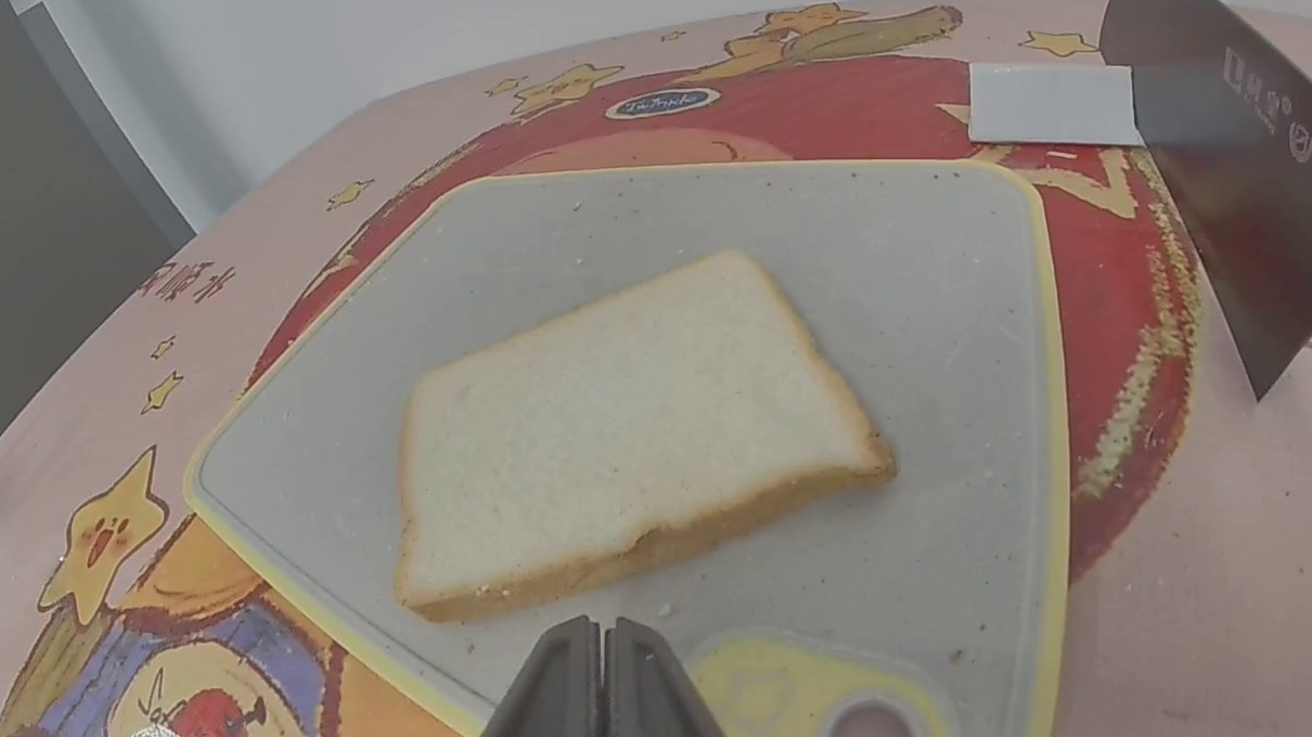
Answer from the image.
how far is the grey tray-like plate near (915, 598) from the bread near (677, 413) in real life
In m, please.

I get 0.056 meters.

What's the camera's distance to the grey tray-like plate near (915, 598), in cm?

Roughly 8.0 centimeters from the viewpoint.

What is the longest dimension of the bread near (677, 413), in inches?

3.7 inches, roughly.

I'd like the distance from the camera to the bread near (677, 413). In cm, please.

The bread near (677, 413) sits about 11.2 centimeters away.

